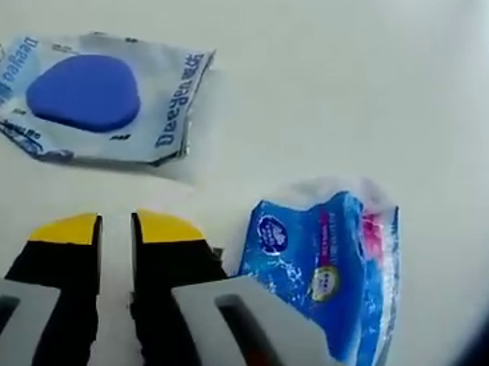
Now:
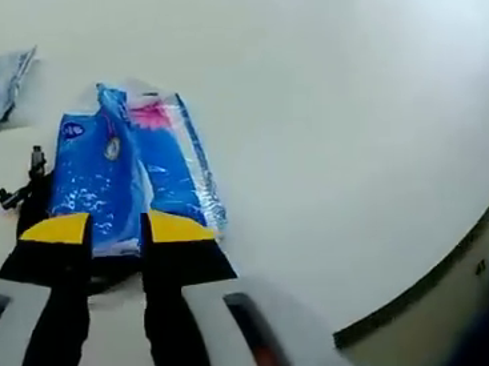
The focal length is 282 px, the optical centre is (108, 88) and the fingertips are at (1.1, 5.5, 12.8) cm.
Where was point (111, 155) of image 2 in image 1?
[318, 291]
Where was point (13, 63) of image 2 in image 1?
[176, 65]
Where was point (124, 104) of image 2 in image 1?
[360, 224]
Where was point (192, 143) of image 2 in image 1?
[393, 285]
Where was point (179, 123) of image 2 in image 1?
[393, 255]
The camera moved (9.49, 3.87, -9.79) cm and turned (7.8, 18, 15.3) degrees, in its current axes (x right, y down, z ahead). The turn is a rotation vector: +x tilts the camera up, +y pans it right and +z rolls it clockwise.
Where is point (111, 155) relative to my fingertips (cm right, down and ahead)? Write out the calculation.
Match in image 1: (318, 291)
Lens distortion: too large to triangulate
Estimated depth ≈ 19.7 cm
Right of the camera = (x − centre x) × depth ÷ focal length = (111 − 108) × 19.7 ÷ 282 = 0.2 cm
Down from the camera = (y − centre y) × depth ÷ focal length = (155 − 88) × 19.7 ÷ 282 = 4.7 cm
Offset = (right, down, depth) − fingertips = (0.2, 4.7, 19.7) − (1.1, 5.5, 12.8) = (-0.9, -0.8, 6.9) cm
Would closing now pinch that exact spot? no
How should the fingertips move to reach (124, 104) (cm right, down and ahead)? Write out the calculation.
Match in image 1: (360, 224)
Lens distortion: too large to triangulate
Estimated depth ≈ 21.0 cm
Right of the camera = (x − centre x) × depth ÷ focal length = (124 − 108) × 21.0 ÷ 282 = 1.2 cm
Down from the camera = (y − centre y) × depth ÷ focal length = (104 − 88) × 21.0 ÷ 282 = 1.2 cm
Offset = (right, down, depth) − fingertips = (1.2, 1.2, 21.0) − (1.1, 5.5, 12.8) = (0.1, -4.3, 8.2) cm
Would closing now pinch that exact spot? no
